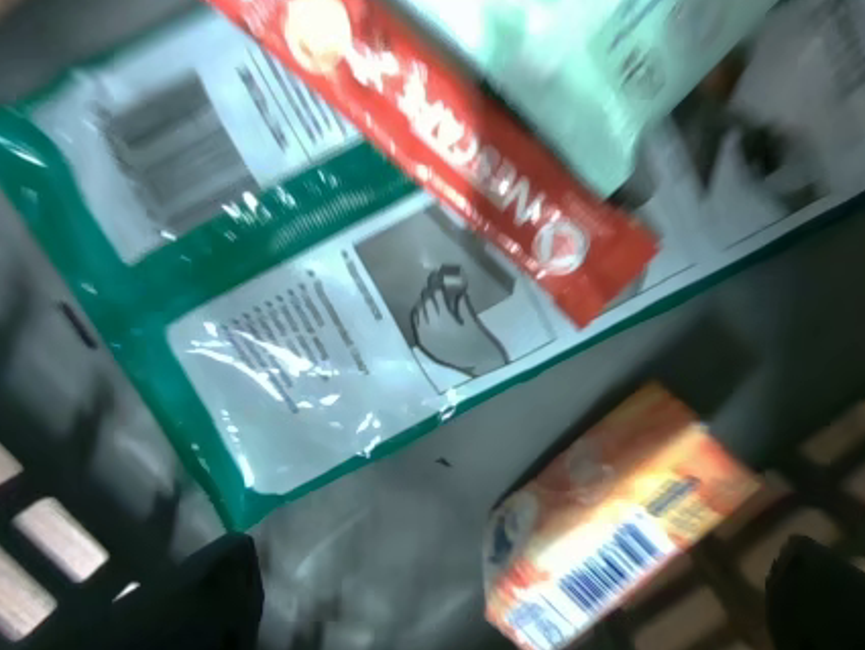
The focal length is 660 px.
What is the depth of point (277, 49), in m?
0.172
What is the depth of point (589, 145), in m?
0.177
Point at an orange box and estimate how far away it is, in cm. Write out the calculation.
Pixel: (642, 485)
Edge pixels: (486, 614), (706, 433)
Apparent span = sqrt((706 - 486)**2 + (614 - 433)**2) = 285 px
Real span ~ 7.4 cm
Distance from the camera = focal length * real span / apparent span = 660 * 7.4 / 285 = 17.1 cm
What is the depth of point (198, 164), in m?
0.185
